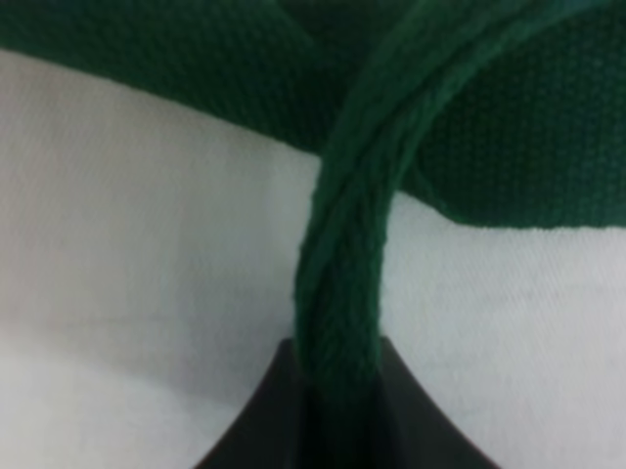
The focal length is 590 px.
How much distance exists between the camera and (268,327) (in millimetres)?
133

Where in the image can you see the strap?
(342, 275)

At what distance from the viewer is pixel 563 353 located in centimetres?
14.0

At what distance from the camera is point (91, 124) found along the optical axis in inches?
4.62

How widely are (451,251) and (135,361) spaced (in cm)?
7.5

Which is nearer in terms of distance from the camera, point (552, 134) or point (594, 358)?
point (552, 134)

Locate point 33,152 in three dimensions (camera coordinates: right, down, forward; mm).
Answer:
(-57, -17, 119)

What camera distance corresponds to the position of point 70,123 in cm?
11.7

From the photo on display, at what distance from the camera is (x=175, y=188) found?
123mm

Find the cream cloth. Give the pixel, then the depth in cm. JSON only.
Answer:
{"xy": [148, 216], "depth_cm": 12.4}

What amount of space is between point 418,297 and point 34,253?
8.3 cm

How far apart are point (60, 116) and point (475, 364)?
0.104m

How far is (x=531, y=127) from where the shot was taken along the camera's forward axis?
0.350 ft

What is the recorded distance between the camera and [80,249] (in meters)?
0.125

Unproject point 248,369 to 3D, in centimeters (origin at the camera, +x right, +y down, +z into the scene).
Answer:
(-1.6, 3.0, 13.7)

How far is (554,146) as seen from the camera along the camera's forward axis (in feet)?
0.353
